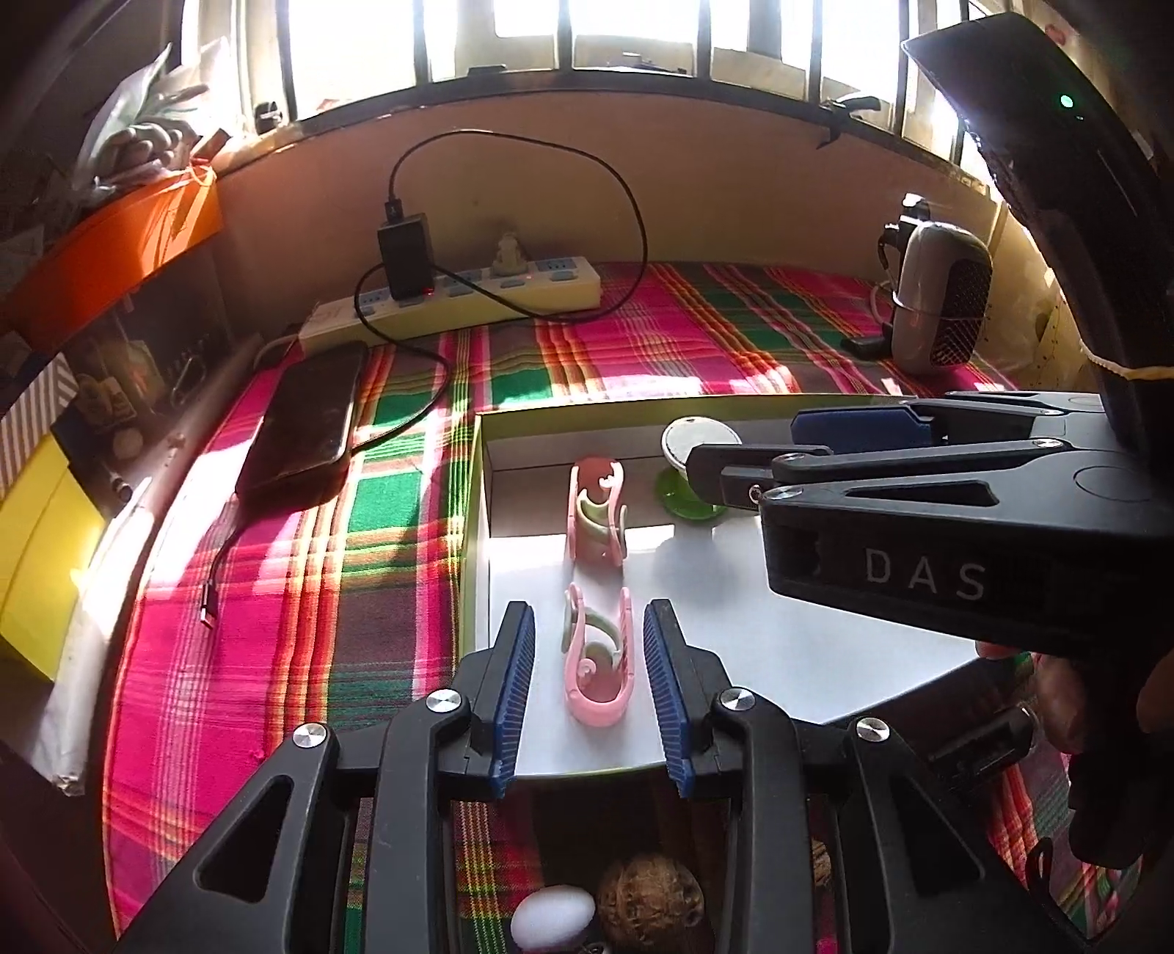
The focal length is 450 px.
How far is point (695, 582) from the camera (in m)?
0.172
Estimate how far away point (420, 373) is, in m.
0.290
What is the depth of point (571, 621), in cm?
14.5
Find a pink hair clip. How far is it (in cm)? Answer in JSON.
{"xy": [596, 521], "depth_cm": 17.6}
